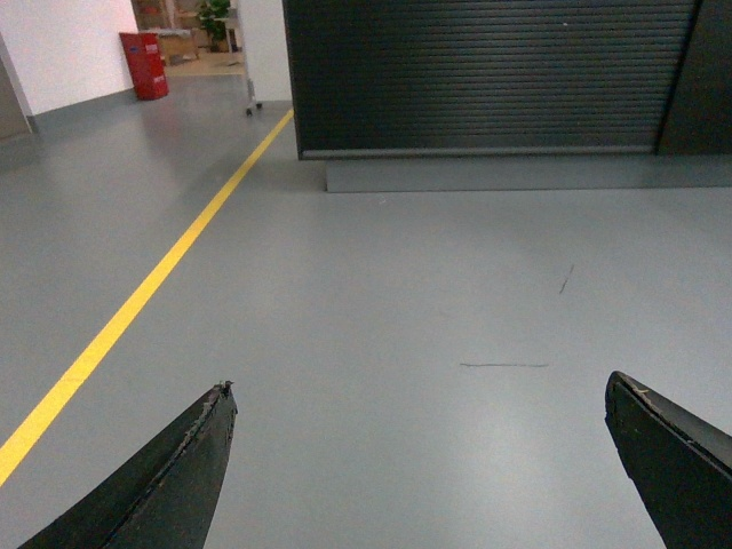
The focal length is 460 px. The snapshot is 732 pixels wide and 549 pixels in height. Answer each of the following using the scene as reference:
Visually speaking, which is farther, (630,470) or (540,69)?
(540,69)

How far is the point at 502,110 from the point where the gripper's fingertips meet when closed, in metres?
1.660

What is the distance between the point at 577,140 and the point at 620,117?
15.8cm

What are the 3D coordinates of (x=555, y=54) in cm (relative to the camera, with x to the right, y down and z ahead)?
(58.4, -75.3, 149.5)

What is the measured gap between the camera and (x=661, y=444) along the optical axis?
81mm

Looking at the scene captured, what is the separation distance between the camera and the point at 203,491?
85 millimetres

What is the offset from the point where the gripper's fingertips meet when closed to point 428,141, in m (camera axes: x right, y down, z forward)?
(0.174, -0.531, 1.533)

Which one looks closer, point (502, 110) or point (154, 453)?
point (154, 453)

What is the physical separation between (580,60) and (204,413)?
175.7cm

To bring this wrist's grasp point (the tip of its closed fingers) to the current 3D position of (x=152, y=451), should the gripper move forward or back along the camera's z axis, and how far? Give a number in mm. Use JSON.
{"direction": "back", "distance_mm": 22}

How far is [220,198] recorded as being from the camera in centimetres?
187.1

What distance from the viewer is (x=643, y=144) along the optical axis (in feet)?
5.371

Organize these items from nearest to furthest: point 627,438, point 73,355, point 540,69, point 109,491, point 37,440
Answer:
1. point 109,491
2. point 627,438
3. point 37,440
4. point 73,355
5. point 540,69

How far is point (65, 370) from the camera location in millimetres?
1002

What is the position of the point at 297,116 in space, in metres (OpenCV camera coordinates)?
(-0.275, -0.589, 1.605)

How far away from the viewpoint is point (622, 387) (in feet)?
0.304

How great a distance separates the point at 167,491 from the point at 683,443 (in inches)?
3.36

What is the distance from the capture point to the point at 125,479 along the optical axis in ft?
0.237

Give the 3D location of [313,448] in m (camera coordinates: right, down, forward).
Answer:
(-0.111, 0.293, 0.813)

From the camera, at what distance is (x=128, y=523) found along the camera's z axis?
6.5 centimetres

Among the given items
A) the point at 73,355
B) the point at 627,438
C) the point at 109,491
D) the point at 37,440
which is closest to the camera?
the point at 109,491

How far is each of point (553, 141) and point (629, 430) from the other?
1.731 m

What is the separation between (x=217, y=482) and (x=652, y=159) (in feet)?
6.703

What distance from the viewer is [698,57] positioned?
1500mm

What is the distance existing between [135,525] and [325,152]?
1.681 m

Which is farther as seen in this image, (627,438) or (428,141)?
(428,141)

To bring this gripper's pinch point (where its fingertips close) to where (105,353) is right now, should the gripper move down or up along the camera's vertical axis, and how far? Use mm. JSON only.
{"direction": "down", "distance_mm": 139}
